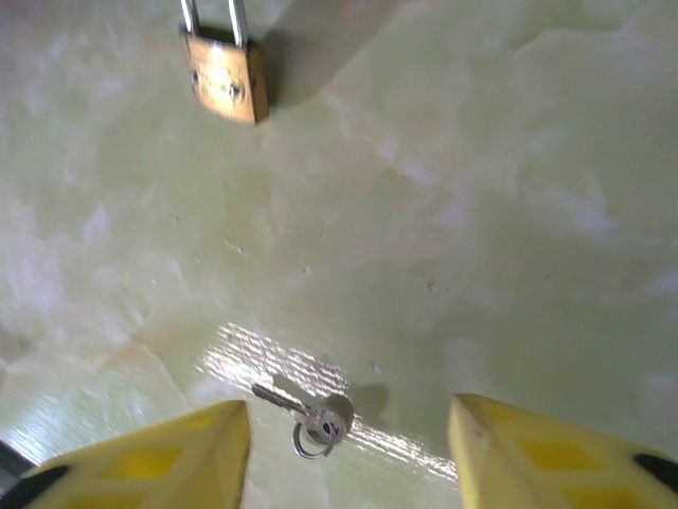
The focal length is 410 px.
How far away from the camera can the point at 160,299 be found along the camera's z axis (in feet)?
0.53

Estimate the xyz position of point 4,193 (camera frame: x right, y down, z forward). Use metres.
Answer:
(-0.160, -0.029, 0.193)

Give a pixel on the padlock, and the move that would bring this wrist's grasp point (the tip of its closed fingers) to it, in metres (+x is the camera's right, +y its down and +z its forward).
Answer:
(226, 81), offset (-0.039, -0.093, 0.040)

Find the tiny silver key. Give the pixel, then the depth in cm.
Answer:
(313, 414), 13.9 cm

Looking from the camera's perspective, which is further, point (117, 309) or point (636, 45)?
point (117, 309)

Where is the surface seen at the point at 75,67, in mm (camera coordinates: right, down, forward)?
(-118, -83, 180)

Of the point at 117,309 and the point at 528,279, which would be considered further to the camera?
the point at 117,309

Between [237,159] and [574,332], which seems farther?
[237,159]

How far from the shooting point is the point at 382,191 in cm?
13.4

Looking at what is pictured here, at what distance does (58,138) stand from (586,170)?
209 mm

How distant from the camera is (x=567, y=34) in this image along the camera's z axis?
0.384 ft

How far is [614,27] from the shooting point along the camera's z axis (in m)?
0.11

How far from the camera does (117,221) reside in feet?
0.56

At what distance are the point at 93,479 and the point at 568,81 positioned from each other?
0.14m

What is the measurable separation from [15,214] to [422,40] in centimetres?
19.4

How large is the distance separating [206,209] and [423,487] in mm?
121

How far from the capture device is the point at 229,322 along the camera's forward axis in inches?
5.96

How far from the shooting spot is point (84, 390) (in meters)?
0.17

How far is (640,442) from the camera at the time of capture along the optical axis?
0.11 m
